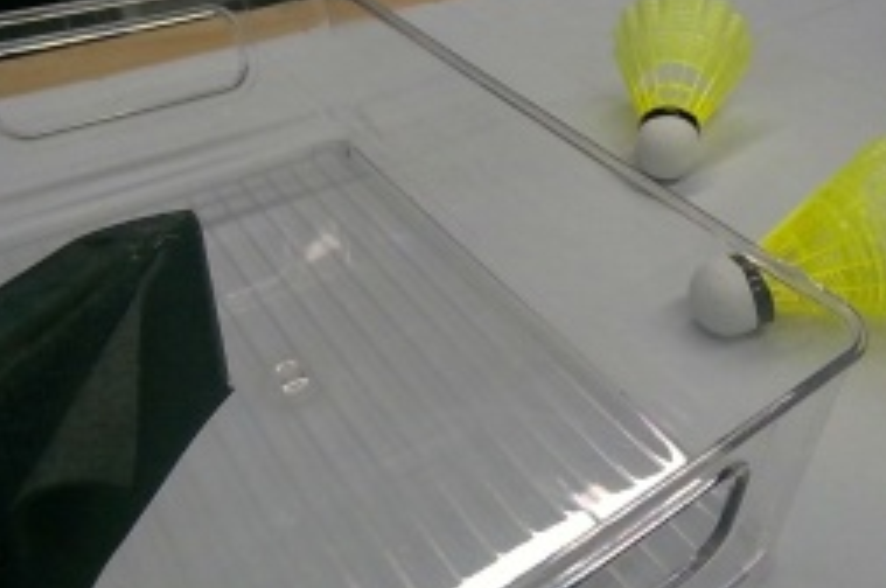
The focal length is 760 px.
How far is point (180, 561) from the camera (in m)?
0.182
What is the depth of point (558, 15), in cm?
46.2
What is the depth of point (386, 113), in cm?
28.0
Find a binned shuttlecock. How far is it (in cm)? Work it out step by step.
Pixel: (681, 36)
Endpoints: (615, 49), (721, 104)
Apparent size = √((721 − 615)² + (104 − 49)²) = 119 px
True size ≈ 5.2 cm
Depth = focal length × true size / apparent size = 760 × 5.2 / 119 = 33.2 cm
